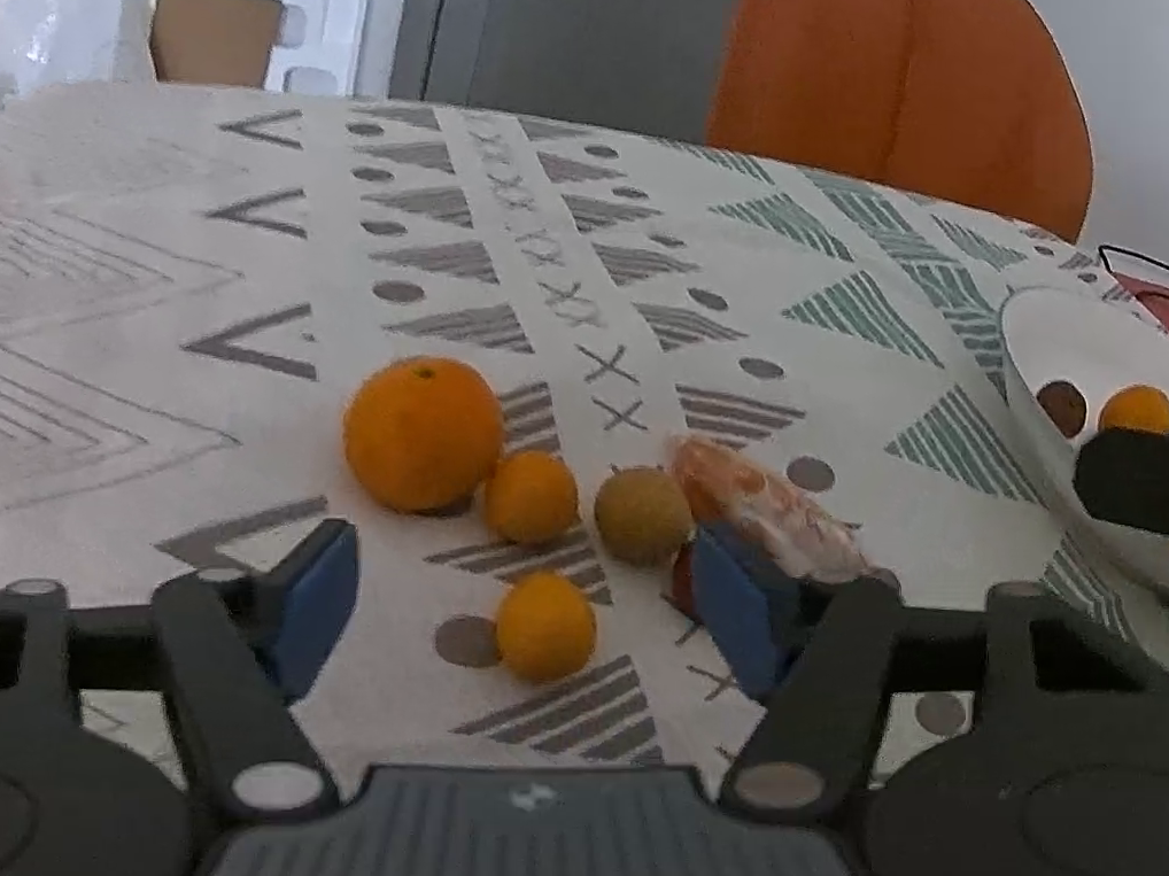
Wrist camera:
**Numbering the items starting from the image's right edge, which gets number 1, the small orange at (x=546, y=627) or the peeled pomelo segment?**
the peeled pomelo segment

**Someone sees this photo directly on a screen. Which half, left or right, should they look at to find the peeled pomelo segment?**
right

